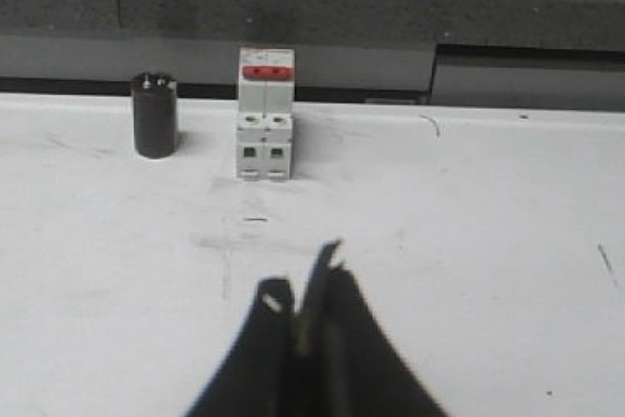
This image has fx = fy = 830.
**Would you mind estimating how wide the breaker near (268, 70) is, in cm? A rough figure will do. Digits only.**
3

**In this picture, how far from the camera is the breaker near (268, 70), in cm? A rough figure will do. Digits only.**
52

